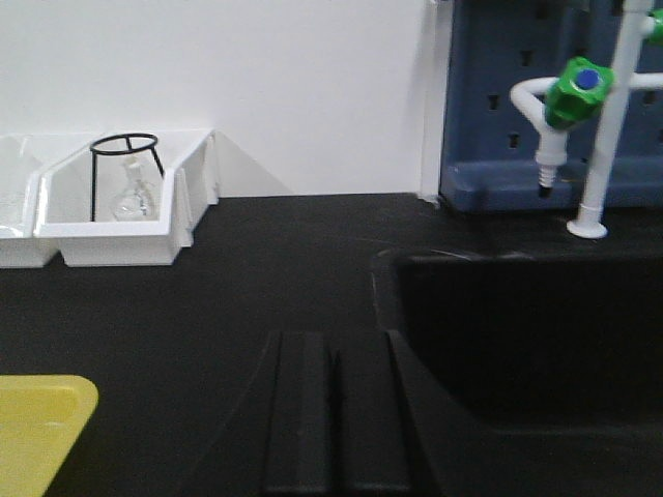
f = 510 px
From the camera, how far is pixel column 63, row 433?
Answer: I'd say 0.341 m.
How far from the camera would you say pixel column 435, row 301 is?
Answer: I'd say 0.601 m.
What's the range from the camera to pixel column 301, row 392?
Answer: It's roughly 0.091 m from the lens.
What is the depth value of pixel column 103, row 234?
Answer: It's about 0.567 m away.
